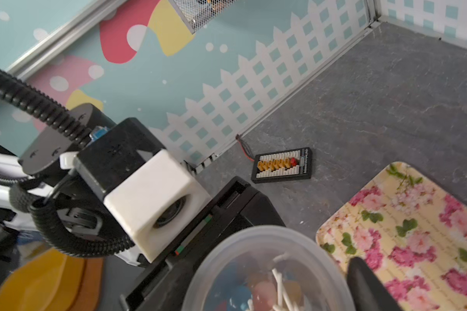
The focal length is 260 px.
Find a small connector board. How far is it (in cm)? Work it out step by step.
Position in the image: (279, 166)
Opposite edges: (253, 167), (312, 162)
Size in pixels = √((312 - 253)² + (167 - 162)²) = 59 px
True size ≈ 14.3 cm
Depth = focal length × true size / size in pixels = 260 × 14.3 / 59 = 63.0 cm
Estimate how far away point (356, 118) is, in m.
0.597
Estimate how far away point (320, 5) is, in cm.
73.4
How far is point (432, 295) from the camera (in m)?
0.361
